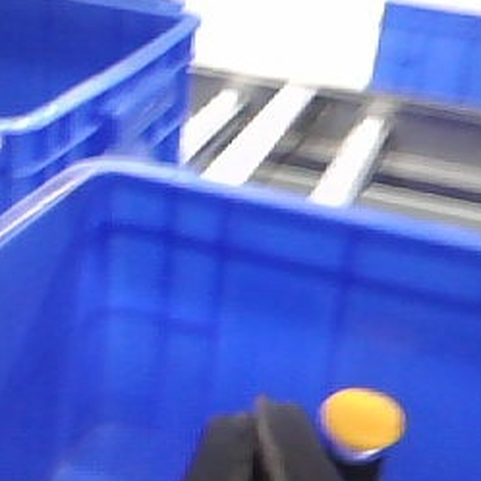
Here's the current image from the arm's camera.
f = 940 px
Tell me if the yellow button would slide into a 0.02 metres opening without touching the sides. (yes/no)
No
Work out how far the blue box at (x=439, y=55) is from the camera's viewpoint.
About 1.124 metres
